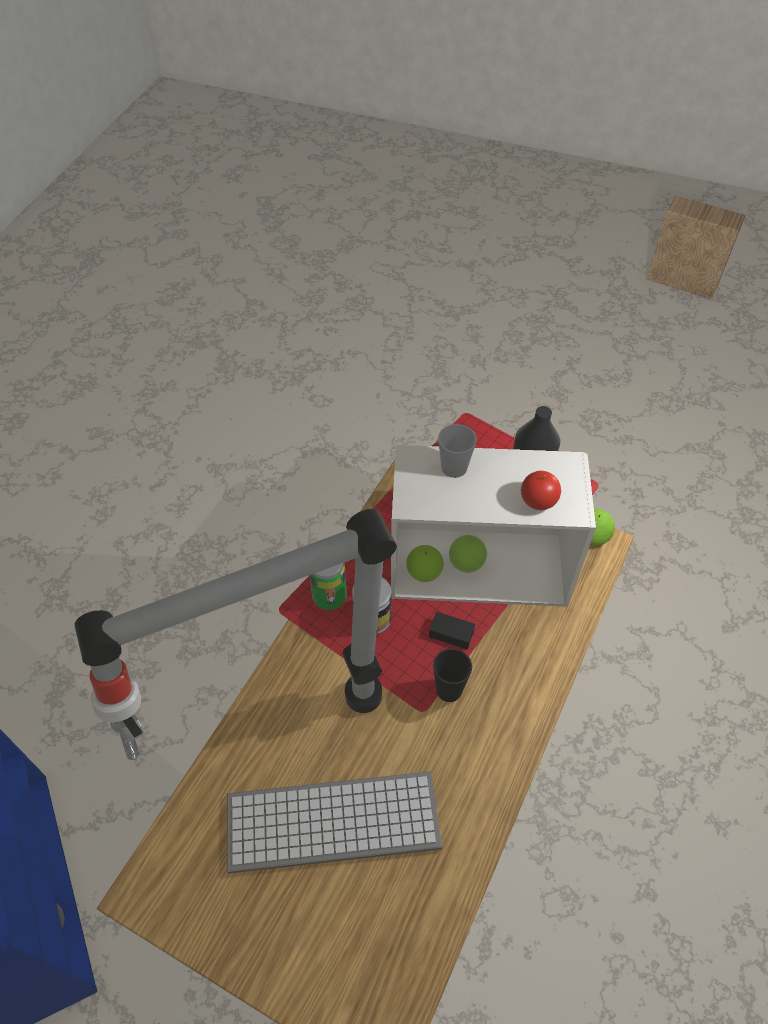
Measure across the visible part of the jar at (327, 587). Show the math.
Physical size: about 6.6 cm
Endpoints: (311, 589), (345, 585)
Size in the image = sqrt((345 - 311)^2 + (589 - 585)^2) = 34 px
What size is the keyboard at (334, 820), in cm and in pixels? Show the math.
Physical size: about 35.7 cm
Endpoints: (227, 833), (436, 809)
Size in the image = sqrt((436 - 227)^2 + (833 - 809)^2) = 210 px
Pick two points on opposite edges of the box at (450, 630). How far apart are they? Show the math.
Physical size: about 7.9 cm
Endpoints: (432, 624), (471, 637)
Size in the image = sqrt((471 - 432)^2 + (637 - 624)^2) = 41 px
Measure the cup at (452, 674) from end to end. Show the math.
Physical size: about 10.0 cm
Endpoints: (452, 648), (452, 701)
Size in the image = 701 - 648 = 53 px
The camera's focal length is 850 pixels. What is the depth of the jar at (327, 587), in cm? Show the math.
Distance = focal length * physical size / size in the image = 850 * 6.6 / 34 = 165.0 cm
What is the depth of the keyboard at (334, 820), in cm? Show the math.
Distance = focal length * physical size / size in the image = 850 * 35.7 / 210 = 144.5 cm
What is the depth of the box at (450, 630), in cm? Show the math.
Distance = focal length * physical size / size in the image = 850 * 7.9 / 41 = 163.8 cm
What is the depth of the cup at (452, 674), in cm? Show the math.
Distance = focal length * physical size / size in the image = 850 * 10.0 / 53 = 160.4 cm
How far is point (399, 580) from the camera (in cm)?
172.5
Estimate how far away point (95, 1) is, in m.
3.824
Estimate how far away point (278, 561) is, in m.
1.157
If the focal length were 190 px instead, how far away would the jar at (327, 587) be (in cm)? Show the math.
Distance = focal length * physical size / size in the image = 190 * 6.6 / 34 = 36.9 cm
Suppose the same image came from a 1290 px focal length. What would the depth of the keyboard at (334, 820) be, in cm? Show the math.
Distance = focal length * physical size / size in the image = 1290 * 35.7 / 210 = 219.3 cm
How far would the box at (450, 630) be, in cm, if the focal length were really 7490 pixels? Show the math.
Distance = focal length * physical size / size in the image = 7490 * 7.9 / 41 = 1443.2 cm
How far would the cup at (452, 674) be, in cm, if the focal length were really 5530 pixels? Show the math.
Distance = focal length * physical size / size in the image = 5530 * 10.0 / 53 = 1043.4 cm
